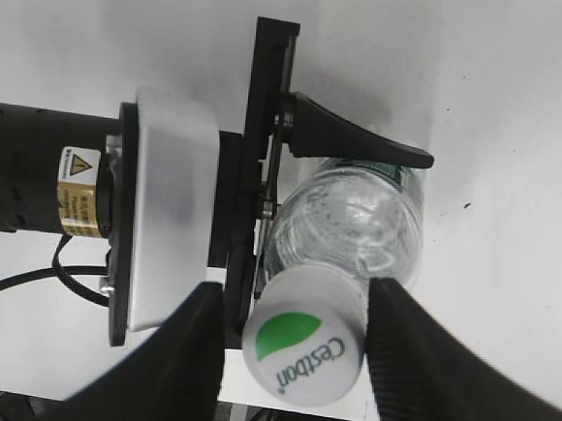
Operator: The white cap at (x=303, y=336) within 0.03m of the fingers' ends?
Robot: Yes
